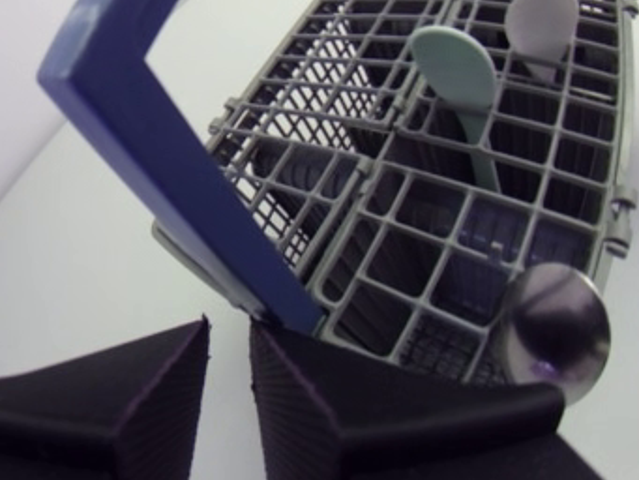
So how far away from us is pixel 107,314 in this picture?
I'd say 31.3 cm.
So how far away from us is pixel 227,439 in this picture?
I'd say 23.0 cm.
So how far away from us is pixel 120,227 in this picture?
I'd say 35.7 cm.
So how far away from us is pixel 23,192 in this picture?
I'd say 48.6 cm.
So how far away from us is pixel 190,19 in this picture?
I'd say 51.4 cm.
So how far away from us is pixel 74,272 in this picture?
I'd say 35.5 cm.
